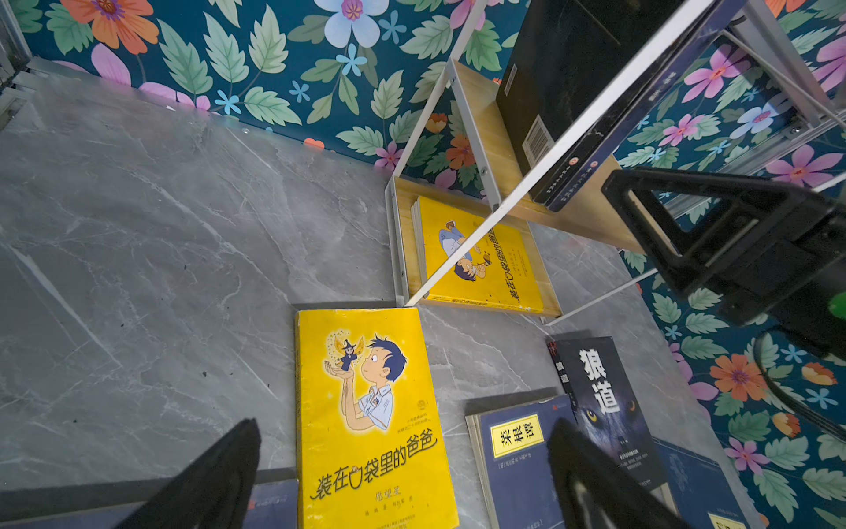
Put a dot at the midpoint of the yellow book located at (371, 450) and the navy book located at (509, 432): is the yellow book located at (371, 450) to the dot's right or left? left
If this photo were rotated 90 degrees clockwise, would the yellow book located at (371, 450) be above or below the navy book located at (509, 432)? above
